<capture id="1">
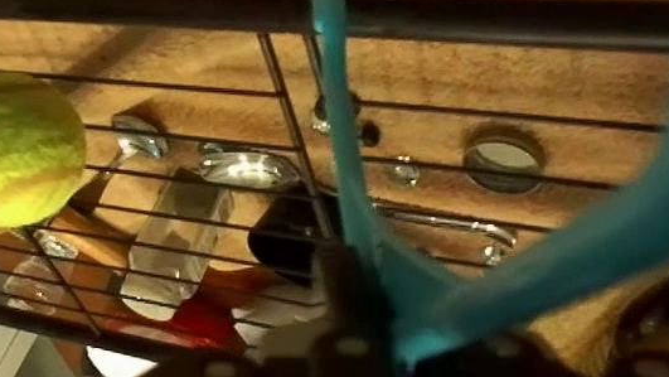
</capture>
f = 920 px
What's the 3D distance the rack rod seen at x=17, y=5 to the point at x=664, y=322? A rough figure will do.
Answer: Close to 0.26 m.
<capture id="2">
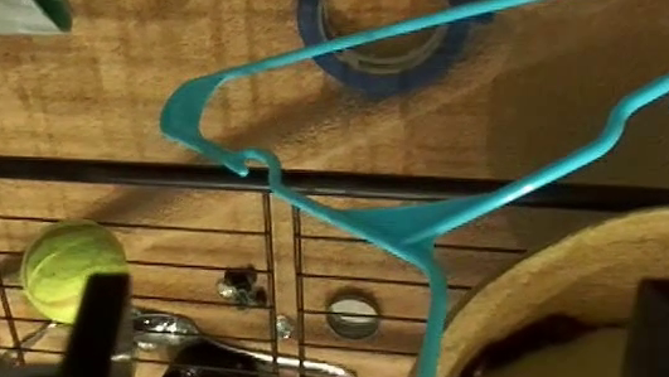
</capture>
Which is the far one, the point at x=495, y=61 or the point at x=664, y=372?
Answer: The point at x=495, y=61 is the more distant one.
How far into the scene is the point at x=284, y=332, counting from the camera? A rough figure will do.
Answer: The depth is 0.79 m.
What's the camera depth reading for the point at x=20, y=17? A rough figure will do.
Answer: Depth: 0.62 m.
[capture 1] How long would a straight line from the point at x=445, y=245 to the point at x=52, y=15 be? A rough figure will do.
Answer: It comes to 0.35 m.
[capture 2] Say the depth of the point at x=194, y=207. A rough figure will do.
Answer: That's 0.72 m.
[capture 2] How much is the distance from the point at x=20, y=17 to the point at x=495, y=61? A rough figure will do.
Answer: The distance is about 0.32 m.
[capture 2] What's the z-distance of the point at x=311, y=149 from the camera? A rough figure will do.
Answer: The depth is 0.68 m.
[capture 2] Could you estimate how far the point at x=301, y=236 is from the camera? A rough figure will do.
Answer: That's 0.72 m.
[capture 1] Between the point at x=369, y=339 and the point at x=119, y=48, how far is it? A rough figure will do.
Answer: I get 0.46 m.
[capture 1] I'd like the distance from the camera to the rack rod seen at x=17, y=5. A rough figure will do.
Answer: About 0.33 m from the camera.
